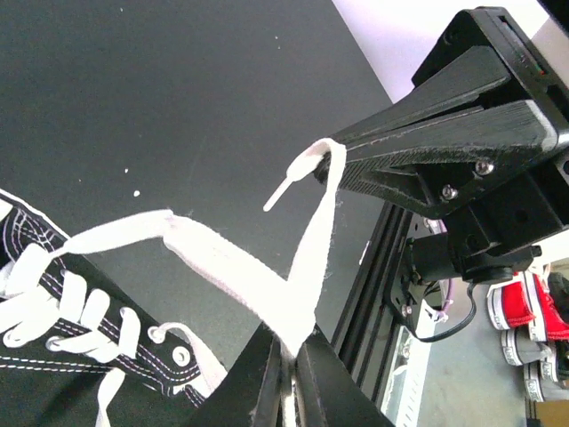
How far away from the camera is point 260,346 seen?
0.245 feet

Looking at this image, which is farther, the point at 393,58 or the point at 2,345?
the point at 393,58

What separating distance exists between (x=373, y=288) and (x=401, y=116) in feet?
1.068

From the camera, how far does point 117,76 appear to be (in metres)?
0.259

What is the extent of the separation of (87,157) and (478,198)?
0.232 meters

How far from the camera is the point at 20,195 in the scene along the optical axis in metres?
0.196

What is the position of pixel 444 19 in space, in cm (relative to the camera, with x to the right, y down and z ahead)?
(26.0, -32.3, 56.6)

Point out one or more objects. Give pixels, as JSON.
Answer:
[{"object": "laces", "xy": [223, 253]}]

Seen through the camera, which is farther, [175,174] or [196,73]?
[196,73]

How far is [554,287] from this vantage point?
28.48 inches

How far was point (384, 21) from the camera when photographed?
0.603 metres

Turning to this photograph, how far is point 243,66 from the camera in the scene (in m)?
0.364

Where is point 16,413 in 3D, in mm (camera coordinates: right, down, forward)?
(-118, 86, 151)

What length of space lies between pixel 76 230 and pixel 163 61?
0.534 feet

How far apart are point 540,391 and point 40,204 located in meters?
0.880

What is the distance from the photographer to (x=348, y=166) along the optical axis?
129mm

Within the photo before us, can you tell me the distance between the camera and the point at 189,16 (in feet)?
1.079

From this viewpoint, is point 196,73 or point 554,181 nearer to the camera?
point 554,181
